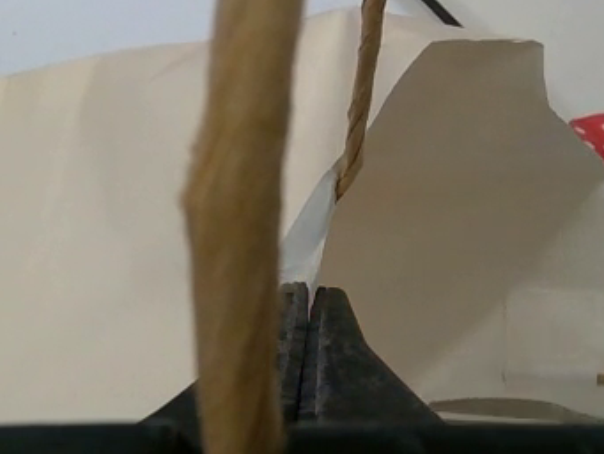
[request] Tell me the distance from the viewpoint to the surface at (x=512, y=279).
[reply] 31.0 cm
[request] How far from the camera would you say the surface at (x=153, y=100) is?
[reply] 44.7 cm
[request] How far away from the viewer does the surface at (x=555, y=320) sit?
[reply] 31.5 cm
[request] Is the surface at (x=323, y=383) or the surface at (x=61, y=45) the nearer one?
[reply] the surface at (x=323, y=383)
[request] distance from camera to the surface at (x=131, y=430)?
[reply] 3.6 cm
